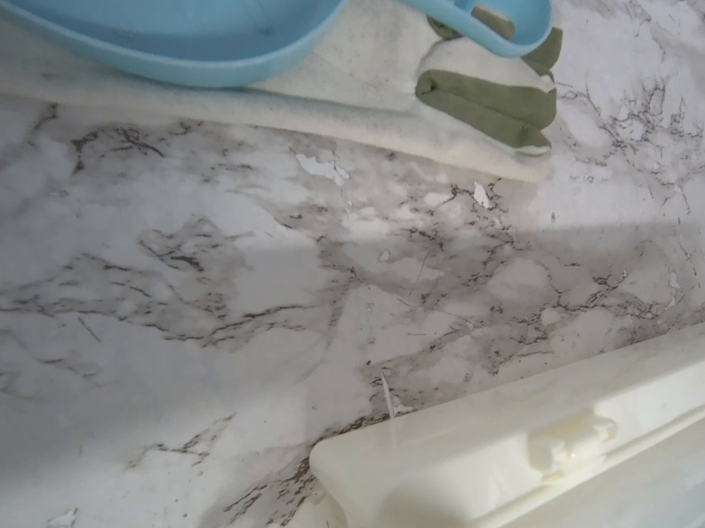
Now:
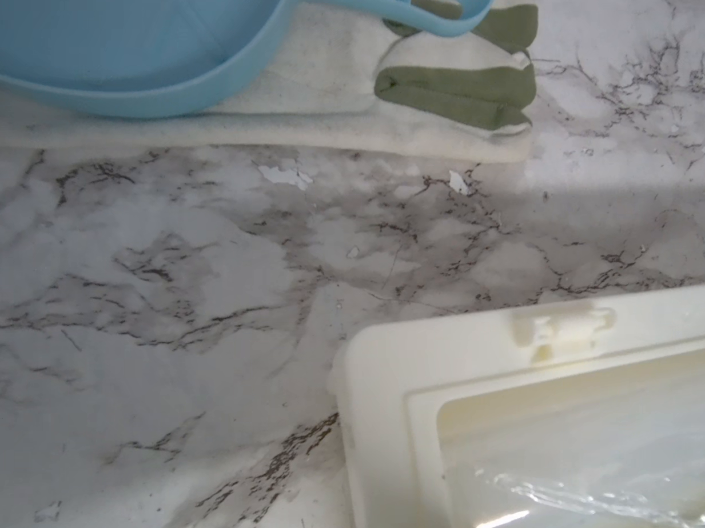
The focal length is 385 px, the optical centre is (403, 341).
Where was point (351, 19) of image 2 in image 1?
[399, 11]
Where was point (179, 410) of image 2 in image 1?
[208, 410]
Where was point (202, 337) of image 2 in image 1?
[234, 334]
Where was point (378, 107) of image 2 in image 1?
[418, 110]
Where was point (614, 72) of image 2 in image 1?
[614, 105]
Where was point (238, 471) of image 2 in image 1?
[266, 474]
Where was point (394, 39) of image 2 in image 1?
[435, 40]
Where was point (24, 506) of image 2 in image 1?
[34, 515]
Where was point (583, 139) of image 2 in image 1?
[586, 166]
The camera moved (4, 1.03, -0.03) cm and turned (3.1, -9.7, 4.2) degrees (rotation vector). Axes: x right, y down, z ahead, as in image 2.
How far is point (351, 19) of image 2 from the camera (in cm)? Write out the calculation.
Match in image 1: (399, 11)
Lens distortion: small, but non-square pixels can throw off triangulation
Depth by eye ≈ 16.4 cm
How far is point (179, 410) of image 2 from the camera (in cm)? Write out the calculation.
Match in image 1: (208, 410)
Lens distortion: small
Corrected for the turn = (208, 410) rotated by (-3.1, 9.7, -4.2) degrees = (288, 438)
Shift in x = 288 − 179 = 109 px
Pixels from centre = 288 − 403 = -115 px
Depth = (focal length × move right − pixels from centre × move ahead) / shift = (385 × 4 − (-115) × (-0.03)) / 109 = (1540 − 3.45) / 109 = 1536.55 / 109 = 14.1 cm
